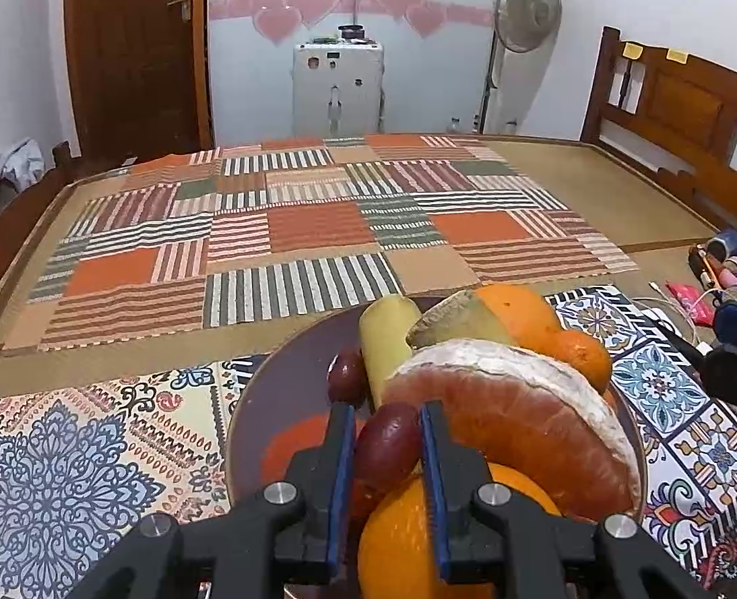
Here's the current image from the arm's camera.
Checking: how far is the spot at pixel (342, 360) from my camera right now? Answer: 209 millimeters
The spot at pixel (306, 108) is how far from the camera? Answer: 1552 millimeters
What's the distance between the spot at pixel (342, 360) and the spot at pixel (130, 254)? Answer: 638 millimeters
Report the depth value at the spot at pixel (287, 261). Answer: 657 millimeters
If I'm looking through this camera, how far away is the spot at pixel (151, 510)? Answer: 161 millimeters
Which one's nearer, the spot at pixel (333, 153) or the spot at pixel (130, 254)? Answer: the spot at pixel (130, 254)
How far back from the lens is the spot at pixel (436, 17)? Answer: 1706 millimeters
